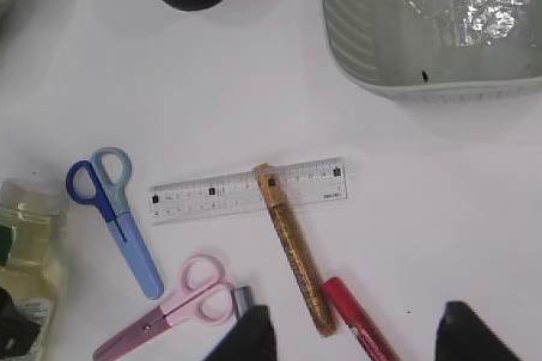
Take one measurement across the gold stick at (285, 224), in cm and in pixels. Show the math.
Real size ≈ 12.8 cm
Edges: (261, 165), (331, 334)
Apparent size = √((331 − 261)² + (334 − 165)²) = 183 px
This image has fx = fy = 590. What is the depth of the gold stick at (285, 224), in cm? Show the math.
Distance = focal length × real size ÷ apparent size = 590 × 12.8 ÷ 183 = 41.3 cm
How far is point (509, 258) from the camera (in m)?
0.387
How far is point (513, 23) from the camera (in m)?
0.387
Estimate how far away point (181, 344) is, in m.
0.441
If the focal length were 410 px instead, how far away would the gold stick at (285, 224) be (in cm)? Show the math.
Distance = focal length × real size ÷ apparent size = 410 × 12.8 ÷ 183 = 28.7 cm
